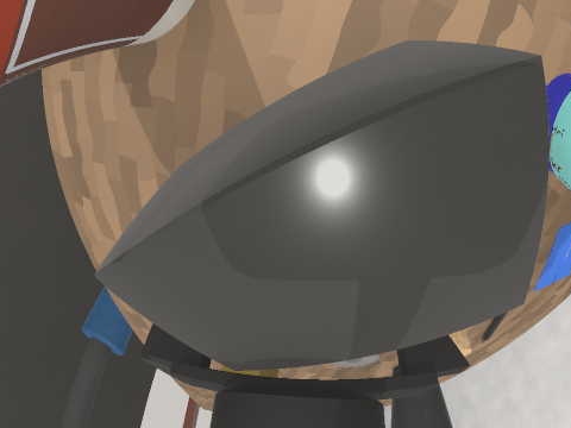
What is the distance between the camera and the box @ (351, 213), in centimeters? The depth is 3.6 cm.
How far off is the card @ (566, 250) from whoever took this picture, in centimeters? I'd say 11.1 cm.
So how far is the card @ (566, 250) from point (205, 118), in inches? Somewhere around 10.6 in.
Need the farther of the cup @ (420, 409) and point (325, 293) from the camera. The cup @ (420, 409) is the farther one.
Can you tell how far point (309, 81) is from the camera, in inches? Estimated at 3.4 in.
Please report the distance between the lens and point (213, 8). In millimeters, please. Estimated at 72 mm.
